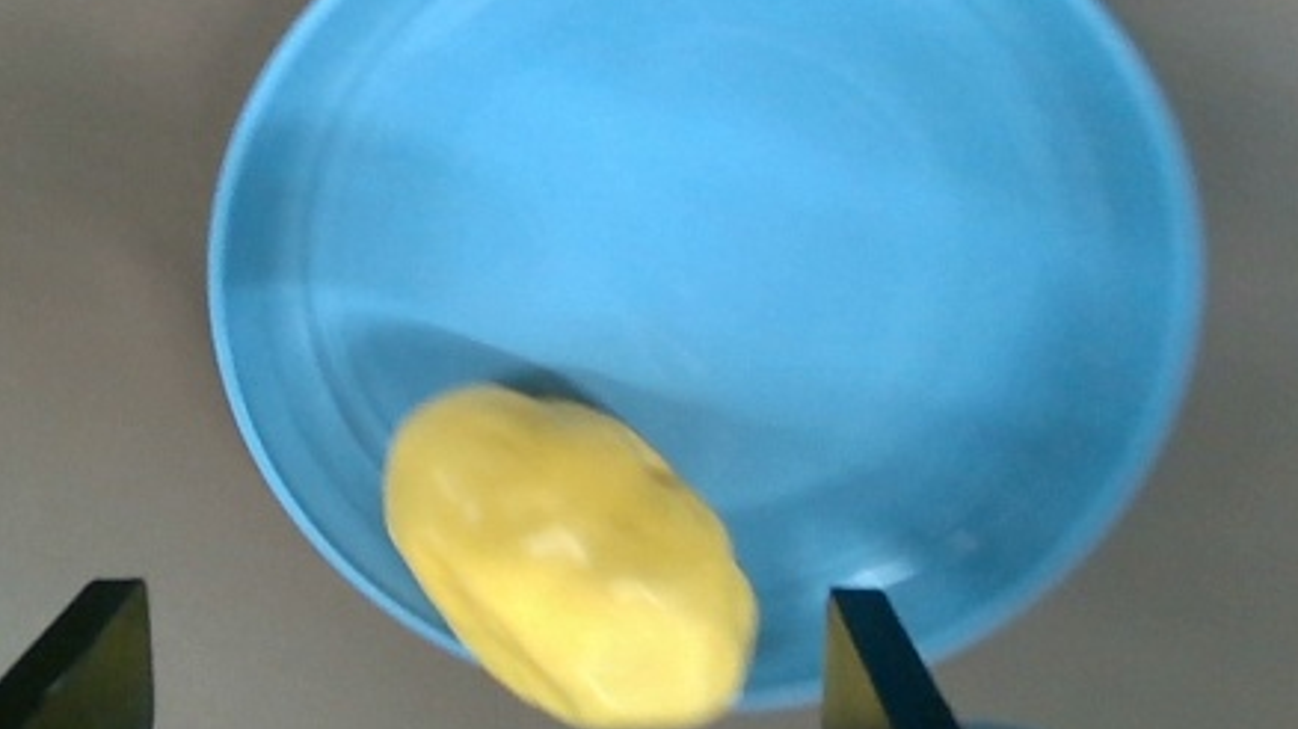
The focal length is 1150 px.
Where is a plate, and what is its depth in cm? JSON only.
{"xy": [721, 137], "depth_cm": 23.8}
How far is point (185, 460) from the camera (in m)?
0.29
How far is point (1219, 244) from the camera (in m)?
0.25
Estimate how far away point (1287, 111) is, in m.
0.24
